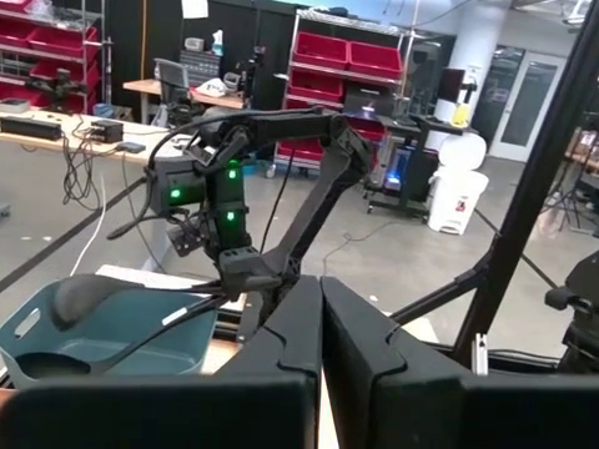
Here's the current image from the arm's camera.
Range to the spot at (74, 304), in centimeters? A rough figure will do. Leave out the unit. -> 62
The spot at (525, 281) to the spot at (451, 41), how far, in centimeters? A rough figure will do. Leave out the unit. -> 286
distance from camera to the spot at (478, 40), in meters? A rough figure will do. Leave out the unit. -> 4.59
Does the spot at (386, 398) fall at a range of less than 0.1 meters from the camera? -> Yes
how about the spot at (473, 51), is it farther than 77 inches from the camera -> Yes
